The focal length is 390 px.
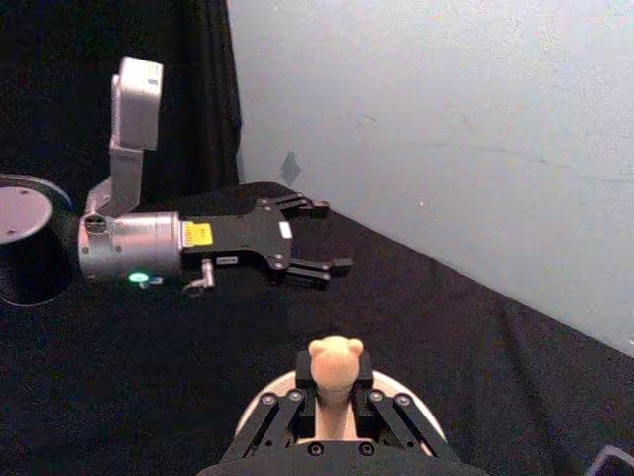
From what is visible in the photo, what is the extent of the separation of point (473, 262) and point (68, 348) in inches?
19.74

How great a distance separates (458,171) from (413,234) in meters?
0.129

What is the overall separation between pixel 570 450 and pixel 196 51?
916 millimetres

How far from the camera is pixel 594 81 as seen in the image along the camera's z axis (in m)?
0.377

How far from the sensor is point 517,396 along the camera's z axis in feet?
1.180

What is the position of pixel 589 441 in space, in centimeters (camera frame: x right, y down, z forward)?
(22.7, 16.8, 31.9)

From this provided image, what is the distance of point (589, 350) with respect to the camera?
0.414 meters

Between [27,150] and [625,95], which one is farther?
[27,150]

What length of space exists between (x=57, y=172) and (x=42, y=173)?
2.7 cm

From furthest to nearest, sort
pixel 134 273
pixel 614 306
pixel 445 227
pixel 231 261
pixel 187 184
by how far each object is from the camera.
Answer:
pixel 187 184, pixel 445 227, pixel 614 306, pixel 231 261, pixel 134 273

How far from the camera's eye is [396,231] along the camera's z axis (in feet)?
2.092

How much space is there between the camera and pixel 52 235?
0.935ft

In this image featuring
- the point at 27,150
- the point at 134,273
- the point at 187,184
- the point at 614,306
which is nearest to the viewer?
the point at 134,273

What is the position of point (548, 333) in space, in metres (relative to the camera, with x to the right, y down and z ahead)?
(0.264, 0.108, 0.437)

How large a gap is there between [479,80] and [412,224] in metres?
0.225

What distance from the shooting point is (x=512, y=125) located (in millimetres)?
450

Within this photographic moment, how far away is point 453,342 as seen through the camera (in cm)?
42.3

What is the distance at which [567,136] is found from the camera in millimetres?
408

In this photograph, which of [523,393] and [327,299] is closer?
[523,393]

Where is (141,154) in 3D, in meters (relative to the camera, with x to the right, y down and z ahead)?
(-0.111, -0.054, 0.249)

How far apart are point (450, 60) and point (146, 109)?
1.319ft

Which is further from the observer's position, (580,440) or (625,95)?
(625,95)

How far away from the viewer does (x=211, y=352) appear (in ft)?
1.329
